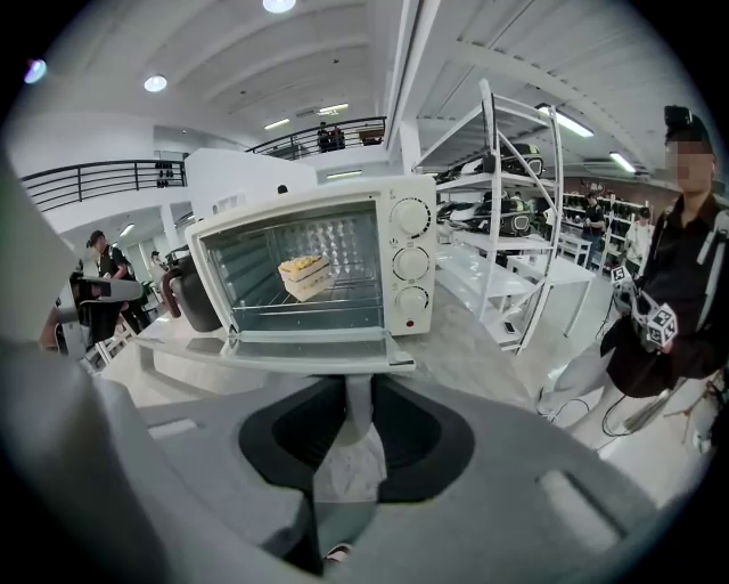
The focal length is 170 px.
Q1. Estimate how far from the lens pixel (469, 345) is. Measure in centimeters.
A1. 27.4 centimetres

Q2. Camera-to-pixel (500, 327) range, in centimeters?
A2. 136.2 centimetres

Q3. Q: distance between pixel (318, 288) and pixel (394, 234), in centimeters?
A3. 18.1 centimetres

